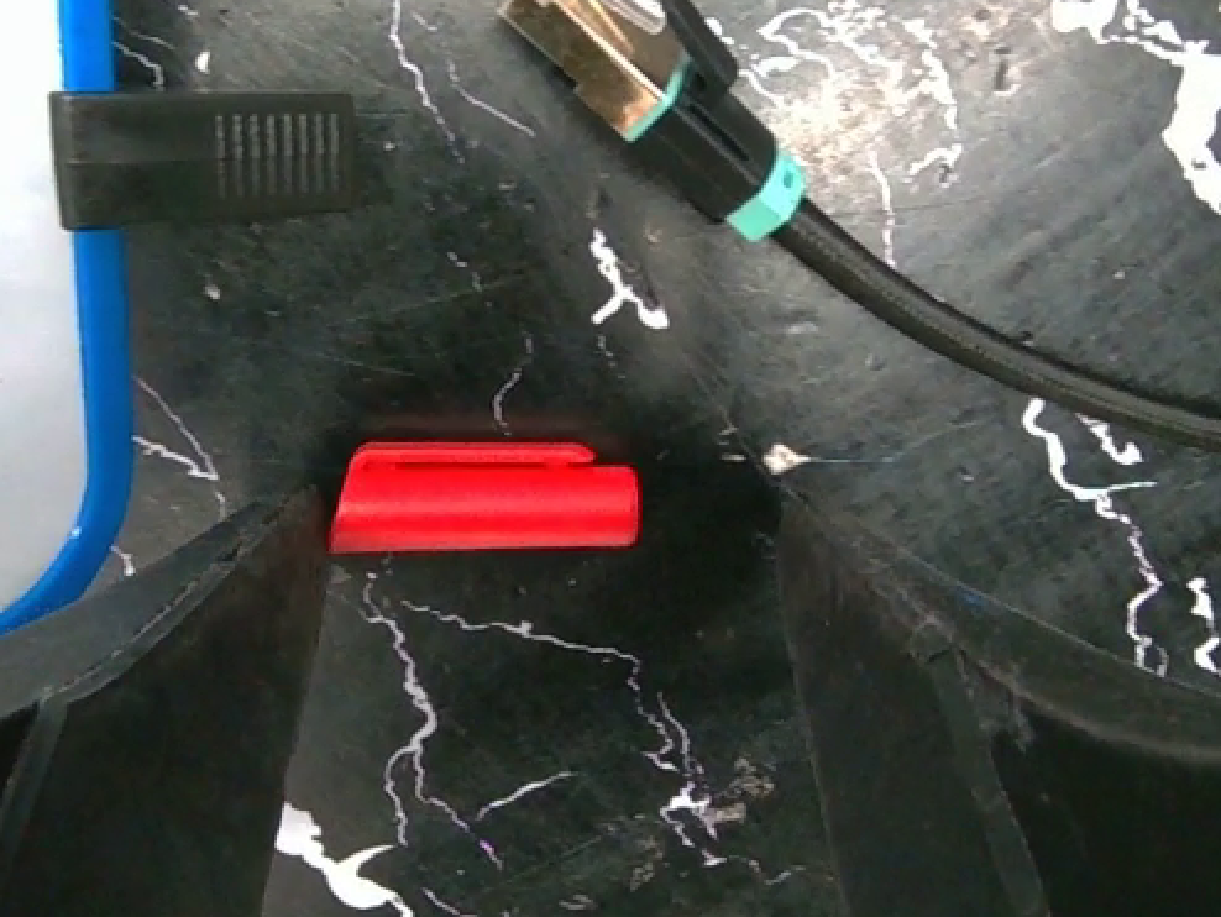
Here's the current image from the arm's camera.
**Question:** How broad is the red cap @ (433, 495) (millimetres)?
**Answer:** about 15mm

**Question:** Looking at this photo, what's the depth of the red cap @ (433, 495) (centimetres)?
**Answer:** about 14.0cm

